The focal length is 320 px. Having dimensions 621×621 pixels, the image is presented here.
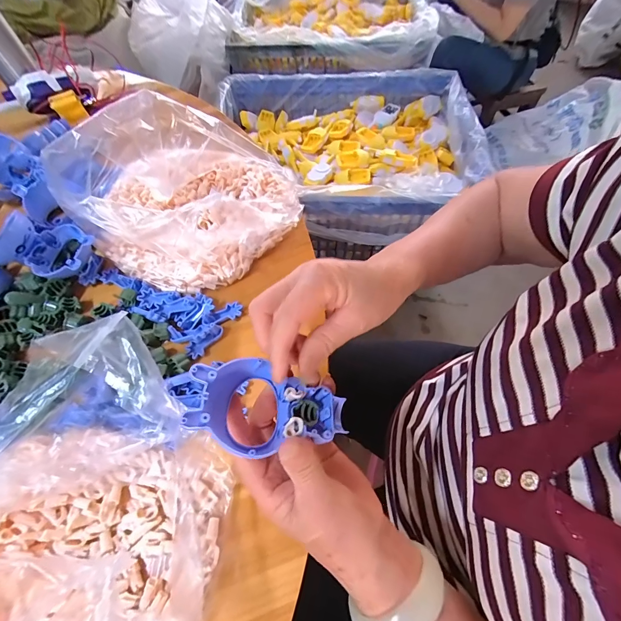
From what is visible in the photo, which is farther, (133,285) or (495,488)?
(133,285)

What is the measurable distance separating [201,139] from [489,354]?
367mm

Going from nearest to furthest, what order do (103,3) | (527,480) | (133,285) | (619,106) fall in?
(527,480) < (133,285) < (103,3) < (619,106)

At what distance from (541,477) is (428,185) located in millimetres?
856

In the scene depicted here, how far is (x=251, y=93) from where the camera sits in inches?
47.45

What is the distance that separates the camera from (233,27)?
55.90 inches

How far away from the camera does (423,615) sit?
0.202 m

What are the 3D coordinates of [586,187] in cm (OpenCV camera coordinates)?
(20.4, -9.1, 23.4)

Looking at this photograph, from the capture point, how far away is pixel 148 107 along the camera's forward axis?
0.312 meters

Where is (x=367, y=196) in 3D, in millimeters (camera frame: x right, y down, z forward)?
(152, -304, 845)

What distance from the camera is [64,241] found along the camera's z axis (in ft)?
1.148

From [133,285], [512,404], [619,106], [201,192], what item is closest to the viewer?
[512,404]

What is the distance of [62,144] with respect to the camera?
271 mm

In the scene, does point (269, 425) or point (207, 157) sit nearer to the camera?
point (269, 425)

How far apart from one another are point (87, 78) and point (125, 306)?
1.319 ft

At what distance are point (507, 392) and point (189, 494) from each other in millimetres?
248

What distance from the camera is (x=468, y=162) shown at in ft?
3.188

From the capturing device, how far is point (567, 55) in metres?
1.756

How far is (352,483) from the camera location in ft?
0.736

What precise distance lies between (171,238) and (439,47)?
127.7 cm

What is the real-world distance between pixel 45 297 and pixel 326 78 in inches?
48.21

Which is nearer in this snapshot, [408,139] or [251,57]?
[408,139]

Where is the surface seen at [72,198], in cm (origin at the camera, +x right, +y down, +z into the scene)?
(-23.0, -10.7, 30.5)
